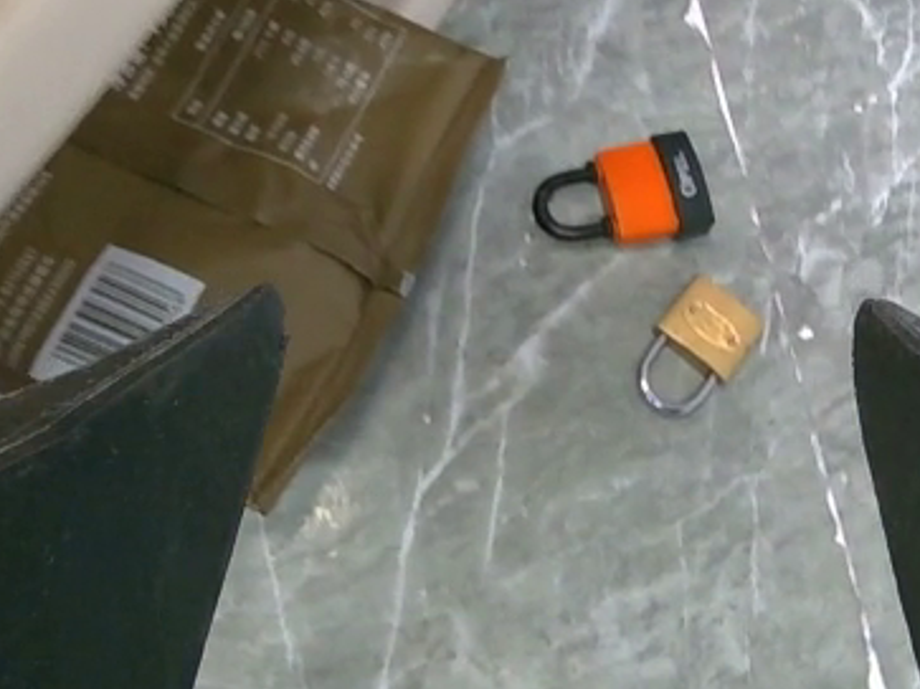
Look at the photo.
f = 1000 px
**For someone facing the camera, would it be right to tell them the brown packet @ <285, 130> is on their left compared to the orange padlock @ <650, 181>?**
no

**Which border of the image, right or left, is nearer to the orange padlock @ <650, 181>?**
right

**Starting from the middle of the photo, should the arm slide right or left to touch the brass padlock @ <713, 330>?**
right

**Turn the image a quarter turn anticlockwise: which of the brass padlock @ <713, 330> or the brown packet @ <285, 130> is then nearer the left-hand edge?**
the brown packet

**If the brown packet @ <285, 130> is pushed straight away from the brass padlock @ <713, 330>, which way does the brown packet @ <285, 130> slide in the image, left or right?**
left

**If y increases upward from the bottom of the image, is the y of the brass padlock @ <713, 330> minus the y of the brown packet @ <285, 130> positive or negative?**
negative

